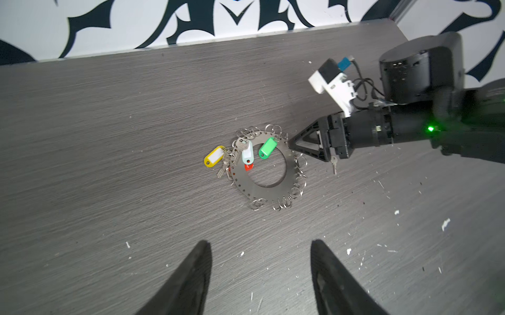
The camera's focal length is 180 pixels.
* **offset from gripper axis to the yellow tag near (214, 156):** Left 8 cm and down 8 cm.
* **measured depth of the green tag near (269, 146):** 36 cm.
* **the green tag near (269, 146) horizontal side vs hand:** Right.
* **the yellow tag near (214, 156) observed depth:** 34 cm.
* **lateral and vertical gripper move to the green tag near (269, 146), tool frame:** Right 3 cm and down 7 cm.
